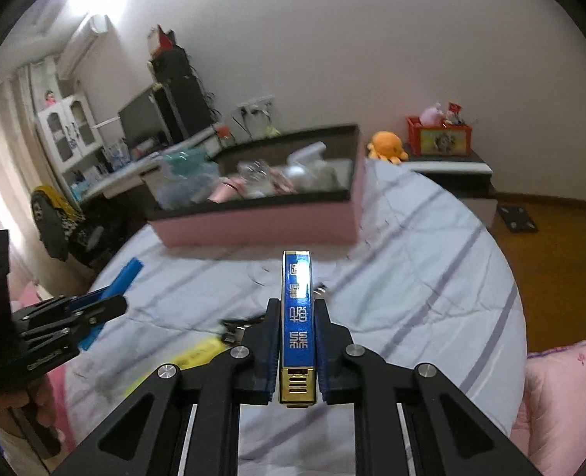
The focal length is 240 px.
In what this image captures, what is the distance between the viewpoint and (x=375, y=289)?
0.567 feet

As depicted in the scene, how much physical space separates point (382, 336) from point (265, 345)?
0.317 ft

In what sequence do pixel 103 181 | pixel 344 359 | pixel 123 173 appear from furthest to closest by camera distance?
pixel 103 181 → pixel 123 173 → pixel 344 359

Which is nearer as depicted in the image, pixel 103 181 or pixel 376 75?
pixel 376 75

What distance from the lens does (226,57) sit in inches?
42.57

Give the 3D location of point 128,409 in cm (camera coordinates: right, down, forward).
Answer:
(-4.7, 4.8, 4.2)

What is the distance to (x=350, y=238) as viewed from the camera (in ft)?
0.723

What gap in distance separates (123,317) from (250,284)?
17.0 centimetres

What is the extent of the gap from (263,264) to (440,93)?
4.439 ft

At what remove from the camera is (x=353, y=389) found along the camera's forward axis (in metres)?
0.061

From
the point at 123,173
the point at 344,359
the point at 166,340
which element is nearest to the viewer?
the point at 344,359

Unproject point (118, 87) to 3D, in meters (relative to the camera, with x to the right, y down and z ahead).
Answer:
(-1.451, -1.281, 1.291)

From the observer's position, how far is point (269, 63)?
3.544ft

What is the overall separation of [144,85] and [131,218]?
1408 mm

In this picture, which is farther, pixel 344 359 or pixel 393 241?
pixel 393 241

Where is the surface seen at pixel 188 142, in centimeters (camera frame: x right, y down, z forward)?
(-54.1, -50.2, 109.5)

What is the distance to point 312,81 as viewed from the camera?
1.108 metres

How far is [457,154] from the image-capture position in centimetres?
94.2

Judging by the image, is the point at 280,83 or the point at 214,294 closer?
the point at 214,294

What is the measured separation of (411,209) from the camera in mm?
234

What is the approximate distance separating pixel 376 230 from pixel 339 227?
0.041 metres

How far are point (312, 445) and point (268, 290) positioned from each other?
0.133 meters

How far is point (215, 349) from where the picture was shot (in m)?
0.159
